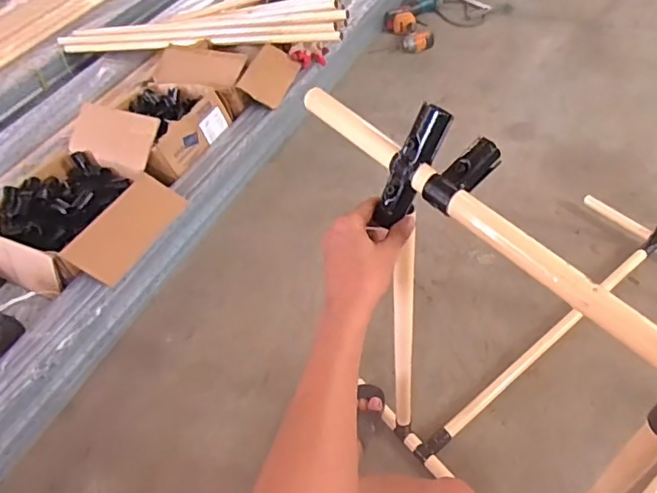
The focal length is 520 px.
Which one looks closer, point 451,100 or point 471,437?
point 471,437

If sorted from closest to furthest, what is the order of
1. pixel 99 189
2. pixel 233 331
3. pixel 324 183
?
pixel 233 331
pixel 99 189
pixel 324 183

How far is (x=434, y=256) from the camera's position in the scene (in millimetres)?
1315

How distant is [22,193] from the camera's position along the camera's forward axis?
4.677 feet

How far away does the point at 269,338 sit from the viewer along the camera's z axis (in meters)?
1.27

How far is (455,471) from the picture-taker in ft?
3.16

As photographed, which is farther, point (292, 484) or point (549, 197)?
point (549, 197)

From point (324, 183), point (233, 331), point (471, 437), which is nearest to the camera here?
point (471, 437)

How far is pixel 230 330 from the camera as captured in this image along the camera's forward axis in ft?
4.26

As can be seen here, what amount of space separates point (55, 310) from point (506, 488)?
1.06m

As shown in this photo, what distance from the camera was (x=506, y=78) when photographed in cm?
194.9

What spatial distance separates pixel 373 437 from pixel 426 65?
1.51 m

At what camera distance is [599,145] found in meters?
1.59

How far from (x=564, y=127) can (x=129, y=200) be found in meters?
1.35

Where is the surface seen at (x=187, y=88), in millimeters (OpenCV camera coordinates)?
(-415, -469, 1666)

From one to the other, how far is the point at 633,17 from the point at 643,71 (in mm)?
328

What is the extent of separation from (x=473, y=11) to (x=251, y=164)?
1281mm

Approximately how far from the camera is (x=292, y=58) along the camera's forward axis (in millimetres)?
1797

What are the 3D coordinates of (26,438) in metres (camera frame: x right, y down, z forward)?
(-0.648, 0.418, 1.174)

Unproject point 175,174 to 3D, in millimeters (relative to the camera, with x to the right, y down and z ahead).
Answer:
(-411, -192, 1497)

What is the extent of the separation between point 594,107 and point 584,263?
2.436 ft

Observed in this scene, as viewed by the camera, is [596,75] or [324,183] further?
[596,75]

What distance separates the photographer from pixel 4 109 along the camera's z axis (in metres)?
2.11
